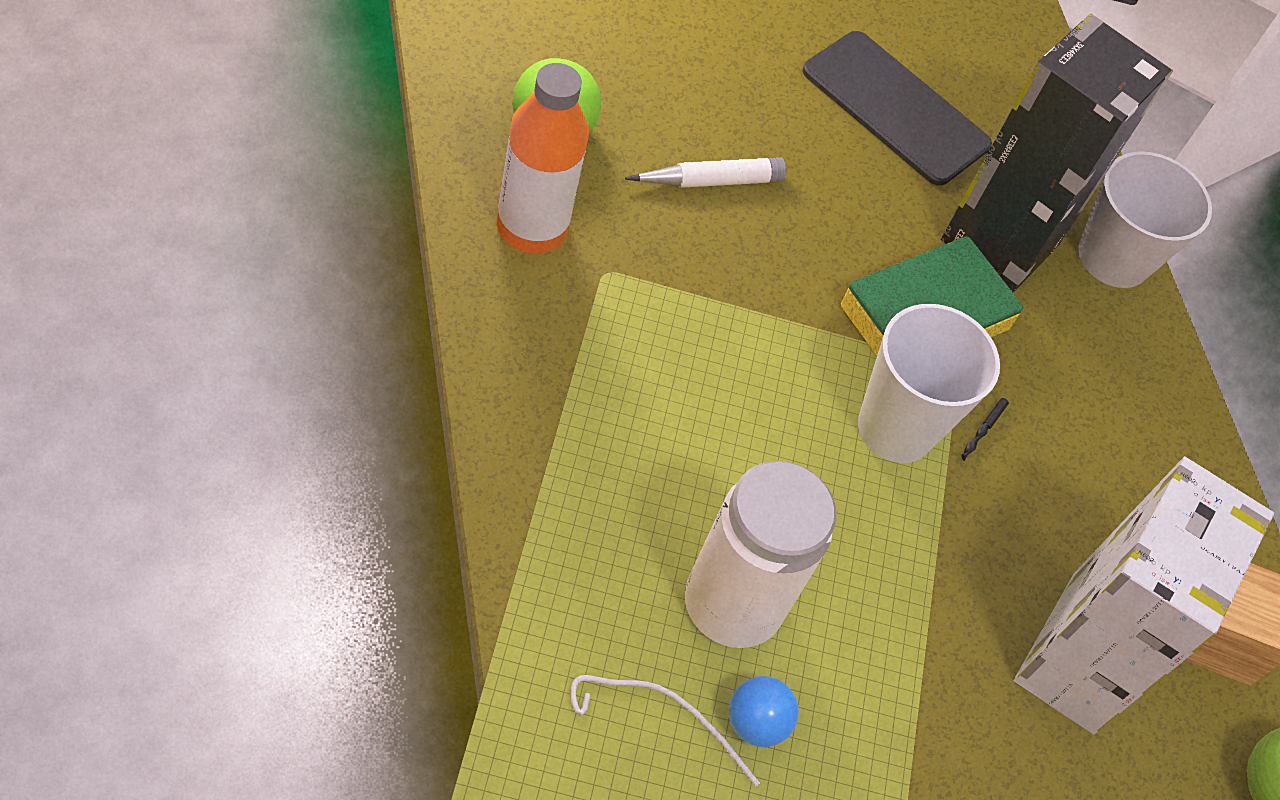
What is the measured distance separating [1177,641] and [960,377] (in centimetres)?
25.1

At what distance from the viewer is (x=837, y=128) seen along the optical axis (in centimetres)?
126.1

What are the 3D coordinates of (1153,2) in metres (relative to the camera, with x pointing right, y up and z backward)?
(0.786, 0.608, -2.402)

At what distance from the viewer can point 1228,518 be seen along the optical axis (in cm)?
92.1

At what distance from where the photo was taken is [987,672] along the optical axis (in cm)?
102.9

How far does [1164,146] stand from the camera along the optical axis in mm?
2252

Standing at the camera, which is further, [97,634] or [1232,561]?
[97,634]

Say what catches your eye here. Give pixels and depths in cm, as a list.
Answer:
- cup (934, 369): 109.6 cm

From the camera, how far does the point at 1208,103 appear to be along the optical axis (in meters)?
2.315

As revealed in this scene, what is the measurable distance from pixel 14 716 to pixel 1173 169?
1.190 metres

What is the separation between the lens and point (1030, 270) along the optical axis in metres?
1.191

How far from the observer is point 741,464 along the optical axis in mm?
1078

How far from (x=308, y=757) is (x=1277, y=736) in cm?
95.6

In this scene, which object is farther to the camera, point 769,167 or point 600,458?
point 769,167

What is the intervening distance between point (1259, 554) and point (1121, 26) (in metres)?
1.444

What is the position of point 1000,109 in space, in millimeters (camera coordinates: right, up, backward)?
(300, 241, -1304)

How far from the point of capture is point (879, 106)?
1270 mm

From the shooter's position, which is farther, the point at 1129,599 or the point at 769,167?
the point at 769,167
